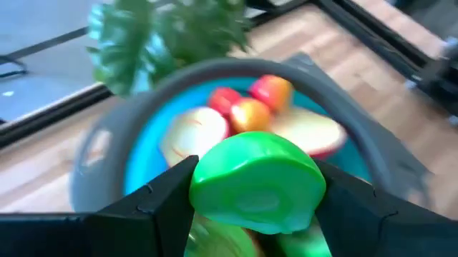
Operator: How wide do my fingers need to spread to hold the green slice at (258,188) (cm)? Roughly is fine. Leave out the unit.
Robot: 5
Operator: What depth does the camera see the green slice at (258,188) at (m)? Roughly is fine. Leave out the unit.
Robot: 0.08
